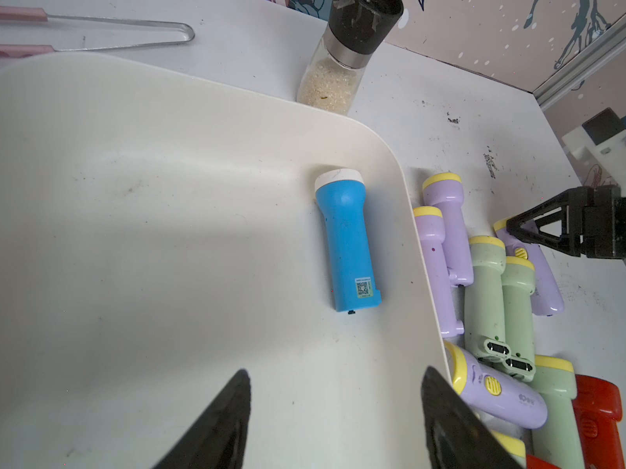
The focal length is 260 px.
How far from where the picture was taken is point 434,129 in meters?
0.394

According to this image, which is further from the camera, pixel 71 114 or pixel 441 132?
pixel 441 132

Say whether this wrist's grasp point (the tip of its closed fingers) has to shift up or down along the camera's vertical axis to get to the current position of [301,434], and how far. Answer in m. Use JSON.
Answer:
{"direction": "down", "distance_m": 0.086}

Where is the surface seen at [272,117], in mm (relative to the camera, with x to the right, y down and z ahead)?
(-31, -88, 212)

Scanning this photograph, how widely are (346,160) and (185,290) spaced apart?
171 millimetres

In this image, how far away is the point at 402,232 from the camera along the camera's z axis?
210mm

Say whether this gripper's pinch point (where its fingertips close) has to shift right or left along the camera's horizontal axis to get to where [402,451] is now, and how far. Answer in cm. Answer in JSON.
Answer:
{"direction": "right", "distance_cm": 5.9}

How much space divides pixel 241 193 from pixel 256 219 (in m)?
0.026

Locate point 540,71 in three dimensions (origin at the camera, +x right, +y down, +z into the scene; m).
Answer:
(0.535, -0.360, 0.569)

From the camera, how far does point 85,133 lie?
0.203 metres

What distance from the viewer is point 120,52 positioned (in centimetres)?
25.9

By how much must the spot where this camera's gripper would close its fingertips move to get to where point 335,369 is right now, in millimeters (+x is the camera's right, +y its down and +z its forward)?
(10, 55, 120)

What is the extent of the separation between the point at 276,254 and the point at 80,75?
16.5 cm

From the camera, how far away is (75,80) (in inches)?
6.68

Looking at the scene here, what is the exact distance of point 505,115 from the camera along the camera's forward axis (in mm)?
494

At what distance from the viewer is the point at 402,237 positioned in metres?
0.209

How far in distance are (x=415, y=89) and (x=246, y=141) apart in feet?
1.074

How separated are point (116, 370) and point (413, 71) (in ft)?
1.709

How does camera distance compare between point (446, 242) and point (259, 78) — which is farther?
point (259, 78)

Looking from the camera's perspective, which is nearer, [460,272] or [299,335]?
[299,335]

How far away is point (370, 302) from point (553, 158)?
1.882 feet

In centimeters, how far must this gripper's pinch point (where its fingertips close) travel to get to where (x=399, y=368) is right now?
13.2

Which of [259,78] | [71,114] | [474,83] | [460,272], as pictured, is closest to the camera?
[71,114]

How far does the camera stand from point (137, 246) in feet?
0.670

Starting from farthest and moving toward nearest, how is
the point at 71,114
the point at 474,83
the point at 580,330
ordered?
1. the point at 474,83
2. the point at 580,330
3. the point at 71,114

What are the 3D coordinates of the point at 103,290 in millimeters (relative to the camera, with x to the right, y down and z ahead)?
(-138, 35, 188)

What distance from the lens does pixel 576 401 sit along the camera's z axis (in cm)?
26.5
